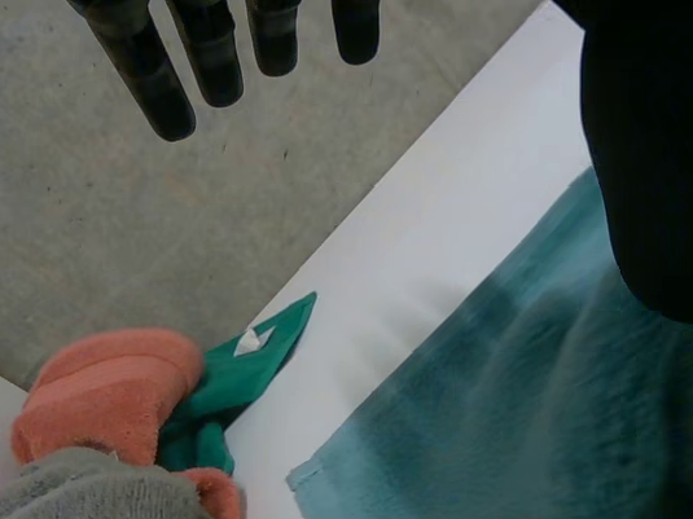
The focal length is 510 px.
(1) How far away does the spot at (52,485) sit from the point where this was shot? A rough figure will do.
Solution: Around 26 centimeters.
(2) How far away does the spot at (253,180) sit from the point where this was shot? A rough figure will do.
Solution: Around 56 centimeters.
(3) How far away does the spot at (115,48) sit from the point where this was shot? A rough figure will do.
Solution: Around 12 centimeters.
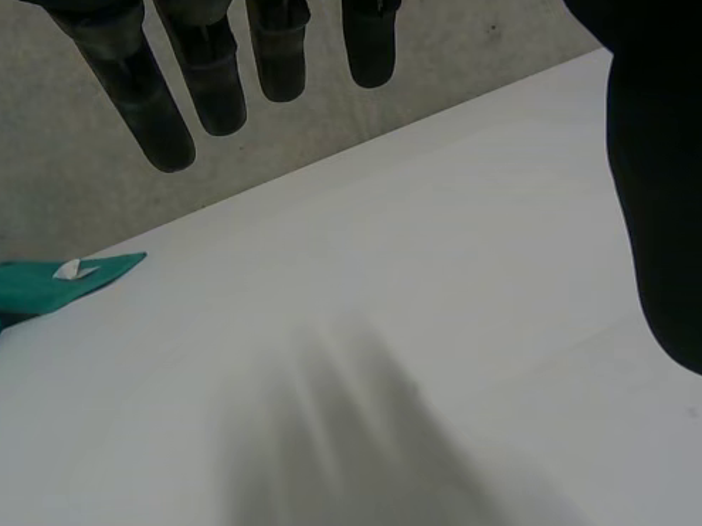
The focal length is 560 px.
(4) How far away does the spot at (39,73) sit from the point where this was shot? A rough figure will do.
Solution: Around 63 centimeters.
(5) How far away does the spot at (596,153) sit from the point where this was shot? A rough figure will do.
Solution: Around 43 centimeters.
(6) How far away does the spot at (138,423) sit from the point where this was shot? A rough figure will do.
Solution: Around 30 centimeters.
